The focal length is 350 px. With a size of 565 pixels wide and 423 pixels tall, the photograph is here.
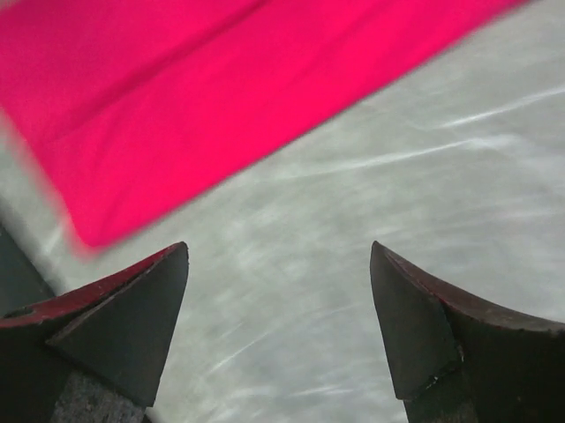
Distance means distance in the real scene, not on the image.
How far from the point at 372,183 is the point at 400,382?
0.239 metres

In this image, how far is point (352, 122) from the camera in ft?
1.053

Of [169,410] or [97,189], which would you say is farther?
[169,410]

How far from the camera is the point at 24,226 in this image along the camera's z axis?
0.321 m

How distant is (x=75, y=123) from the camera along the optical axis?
0.309m

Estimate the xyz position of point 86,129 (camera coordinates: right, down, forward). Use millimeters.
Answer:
(-183, -73, 310)

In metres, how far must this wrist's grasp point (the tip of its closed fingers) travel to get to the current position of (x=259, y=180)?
0.183

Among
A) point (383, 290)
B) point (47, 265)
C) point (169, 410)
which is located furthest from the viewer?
point (169, 410)

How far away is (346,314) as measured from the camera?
34.7 centimetres

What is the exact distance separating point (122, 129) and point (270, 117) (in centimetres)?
13.4

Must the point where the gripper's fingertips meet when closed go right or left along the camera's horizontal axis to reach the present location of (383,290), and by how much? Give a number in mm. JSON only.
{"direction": "right", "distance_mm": 40}

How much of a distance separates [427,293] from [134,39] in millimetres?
321

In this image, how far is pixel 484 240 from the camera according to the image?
34.2 cm

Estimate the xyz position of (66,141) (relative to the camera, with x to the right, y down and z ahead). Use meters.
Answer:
(-0.202, -0.062, 0.310)

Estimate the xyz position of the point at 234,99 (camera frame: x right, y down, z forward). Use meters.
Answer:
(-0.049, -0.099, 0.311)

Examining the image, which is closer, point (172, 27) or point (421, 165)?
point (172, 27)

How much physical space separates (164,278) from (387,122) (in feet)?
0.865

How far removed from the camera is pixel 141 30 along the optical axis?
0.299 m

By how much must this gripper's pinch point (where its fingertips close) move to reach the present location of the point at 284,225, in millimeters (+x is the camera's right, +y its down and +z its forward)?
(1, -4, 183)

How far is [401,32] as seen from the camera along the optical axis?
0.306m

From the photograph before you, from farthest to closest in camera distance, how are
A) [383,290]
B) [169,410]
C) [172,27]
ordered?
[169,410] → [172,27] → [383,290]

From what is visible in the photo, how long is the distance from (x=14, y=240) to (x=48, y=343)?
0.333 metres

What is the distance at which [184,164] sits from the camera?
0.318 meters

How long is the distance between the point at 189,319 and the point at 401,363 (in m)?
0.275

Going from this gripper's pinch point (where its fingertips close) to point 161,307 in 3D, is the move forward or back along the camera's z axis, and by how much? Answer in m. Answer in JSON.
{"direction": "back", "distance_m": 0.029}

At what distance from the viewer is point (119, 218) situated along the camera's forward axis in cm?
32.2

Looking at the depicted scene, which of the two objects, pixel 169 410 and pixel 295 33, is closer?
pixel 295 33
